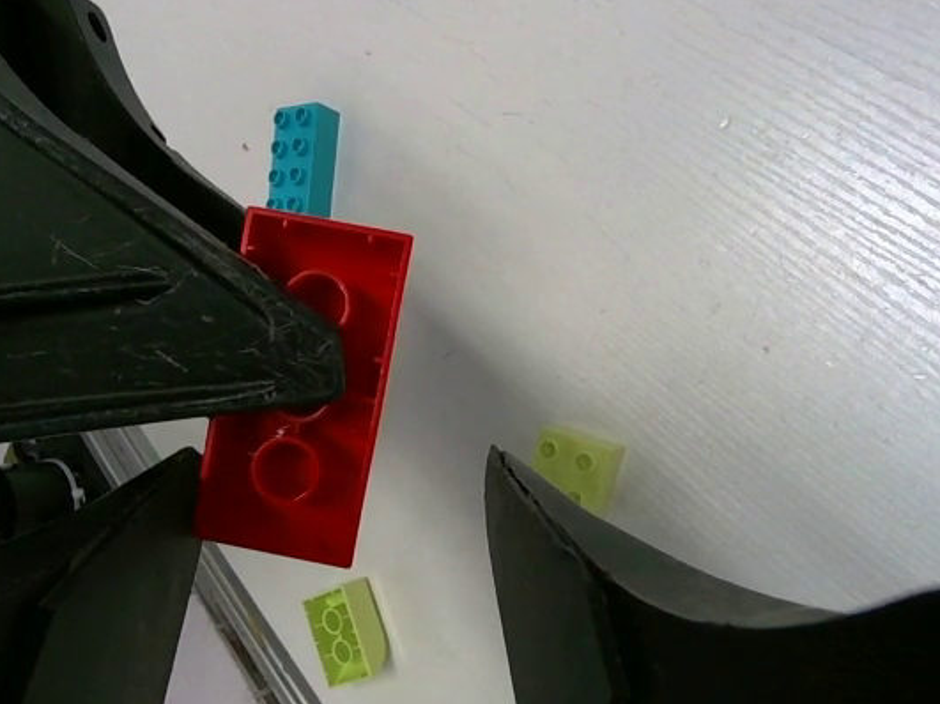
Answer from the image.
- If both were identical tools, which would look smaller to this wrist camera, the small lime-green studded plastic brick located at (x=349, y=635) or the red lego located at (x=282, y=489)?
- The small lime-green studded plastic brick
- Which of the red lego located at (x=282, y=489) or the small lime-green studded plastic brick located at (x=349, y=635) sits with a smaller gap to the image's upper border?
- The red lego
